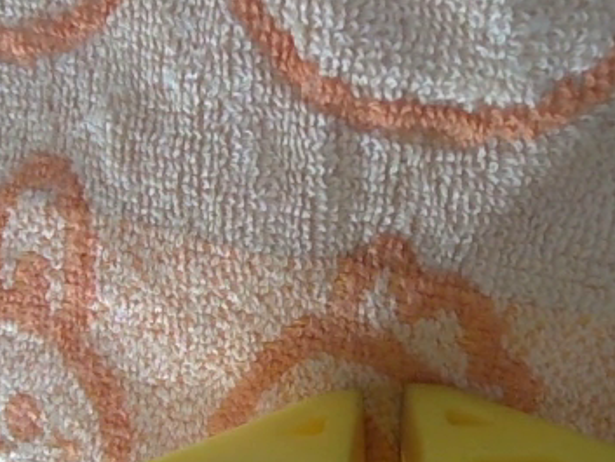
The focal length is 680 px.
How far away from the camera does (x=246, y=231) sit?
0.09 meters

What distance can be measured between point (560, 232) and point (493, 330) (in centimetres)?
1.5

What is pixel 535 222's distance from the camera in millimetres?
77

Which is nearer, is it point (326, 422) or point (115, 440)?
point (326, 422)

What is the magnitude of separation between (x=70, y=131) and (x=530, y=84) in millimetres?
59

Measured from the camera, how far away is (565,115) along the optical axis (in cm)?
7.1

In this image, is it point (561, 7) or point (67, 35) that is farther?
point (67, 35)

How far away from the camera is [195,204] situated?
3.54 inches

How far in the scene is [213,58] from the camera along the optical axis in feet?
0.27

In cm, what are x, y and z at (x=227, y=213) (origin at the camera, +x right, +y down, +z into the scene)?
(-1.0, -0.2, 8.9)

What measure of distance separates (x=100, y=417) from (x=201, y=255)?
1.24 inches

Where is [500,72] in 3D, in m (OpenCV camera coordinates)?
(0.021, -0.017, 0.071)

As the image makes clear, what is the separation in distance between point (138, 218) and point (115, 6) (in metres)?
0.03

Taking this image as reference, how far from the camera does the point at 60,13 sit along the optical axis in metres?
0.09

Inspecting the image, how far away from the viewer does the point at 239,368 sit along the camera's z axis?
0.10 m

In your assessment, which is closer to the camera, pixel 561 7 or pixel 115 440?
pixel 561 7

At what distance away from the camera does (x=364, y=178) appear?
0.08 m

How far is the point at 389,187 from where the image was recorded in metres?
0.08

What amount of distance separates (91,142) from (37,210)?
1.3cm

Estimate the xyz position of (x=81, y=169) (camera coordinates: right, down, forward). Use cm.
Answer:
(-3.0, -0.8, 9.3)

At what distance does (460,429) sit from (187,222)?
0.04 metres
